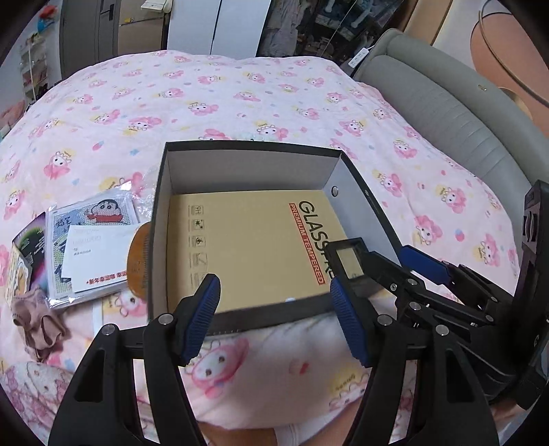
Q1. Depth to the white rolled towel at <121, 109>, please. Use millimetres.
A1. not in the image

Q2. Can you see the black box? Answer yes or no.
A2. yes

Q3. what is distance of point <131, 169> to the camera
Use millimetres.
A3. around 324 mm

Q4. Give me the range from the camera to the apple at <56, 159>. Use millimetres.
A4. not in this picture

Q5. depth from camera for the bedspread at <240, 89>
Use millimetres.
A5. around 607 mm

